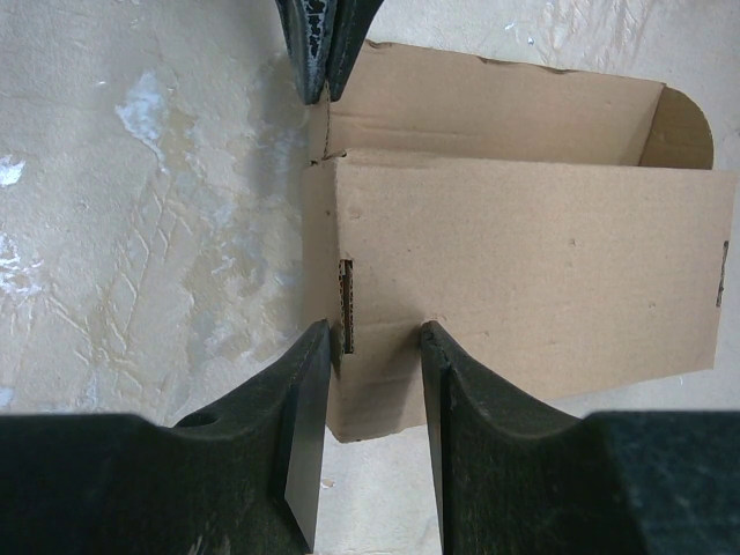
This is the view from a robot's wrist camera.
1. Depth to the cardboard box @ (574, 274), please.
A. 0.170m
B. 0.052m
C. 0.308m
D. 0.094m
A. 0.170m
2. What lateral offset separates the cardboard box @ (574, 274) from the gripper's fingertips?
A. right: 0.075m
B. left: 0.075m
A. right: 0.075m
